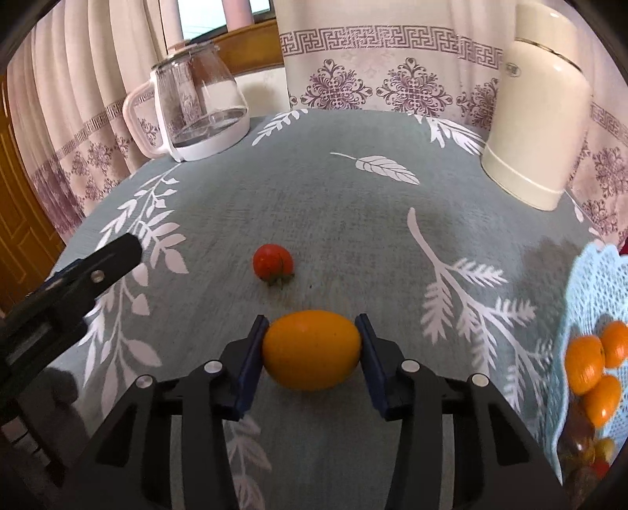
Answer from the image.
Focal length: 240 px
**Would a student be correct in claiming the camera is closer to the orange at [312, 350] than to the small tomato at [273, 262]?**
yes

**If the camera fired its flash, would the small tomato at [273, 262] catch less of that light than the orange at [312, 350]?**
yes

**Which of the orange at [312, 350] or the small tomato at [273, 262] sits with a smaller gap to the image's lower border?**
the orange

